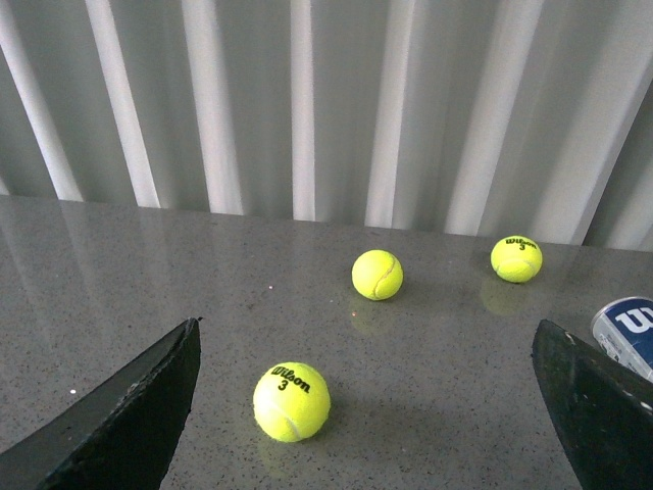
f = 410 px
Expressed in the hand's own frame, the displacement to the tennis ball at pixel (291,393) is 38 millimetres left, 205 millimetres down and 159 millimetres forward.
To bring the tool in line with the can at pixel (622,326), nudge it right.
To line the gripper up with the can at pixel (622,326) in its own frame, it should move 262 millimetres right and 174 millimetres down.
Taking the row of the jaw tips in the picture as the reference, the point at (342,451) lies below it.
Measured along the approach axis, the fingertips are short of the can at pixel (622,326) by 206 millimetres.
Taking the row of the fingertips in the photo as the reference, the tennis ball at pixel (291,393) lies below it.
